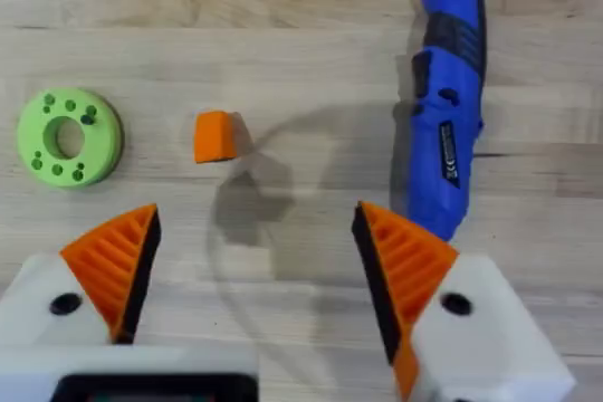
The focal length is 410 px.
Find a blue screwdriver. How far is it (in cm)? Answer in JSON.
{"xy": [451, 112], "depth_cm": 30.9}
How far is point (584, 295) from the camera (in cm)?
35.4
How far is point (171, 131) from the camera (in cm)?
36.9
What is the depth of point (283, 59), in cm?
35.5
